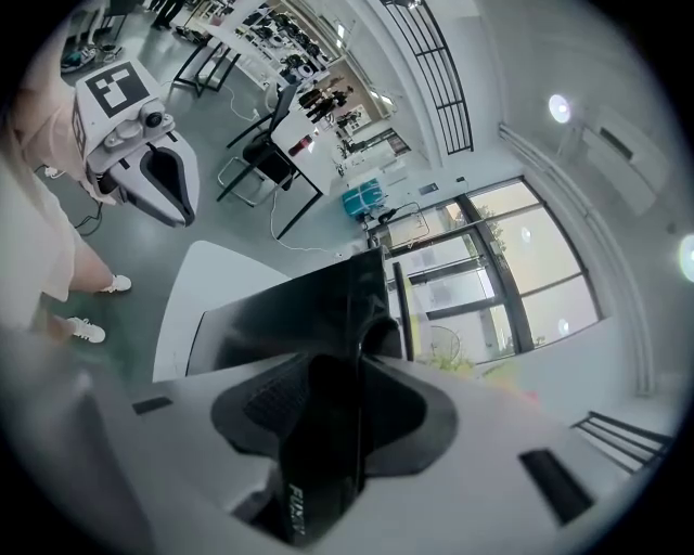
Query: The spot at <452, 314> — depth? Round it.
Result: ~2.6 metres
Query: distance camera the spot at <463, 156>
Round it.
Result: ~3.0 metres
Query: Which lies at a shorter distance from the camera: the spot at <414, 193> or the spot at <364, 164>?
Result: the spot at <414, 193>
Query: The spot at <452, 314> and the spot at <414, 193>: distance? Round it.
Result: ~2.9 metres
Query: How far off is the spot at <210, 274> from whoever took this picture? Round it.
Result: ~0.4 metres
